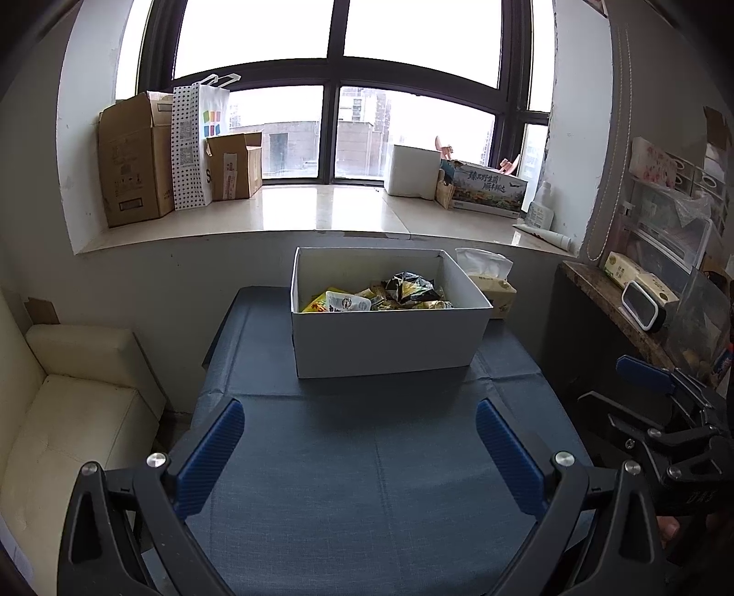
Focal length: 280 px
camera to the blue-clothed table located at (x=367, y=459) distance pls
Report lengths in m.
0.313
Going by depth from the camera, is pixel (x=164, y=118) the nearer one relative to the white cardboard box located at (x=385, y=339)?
no
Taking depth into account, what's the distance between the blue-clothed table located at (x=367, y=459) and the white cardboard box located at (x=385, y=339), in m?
0.161
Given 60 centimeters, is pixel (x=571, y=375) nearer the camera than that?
no
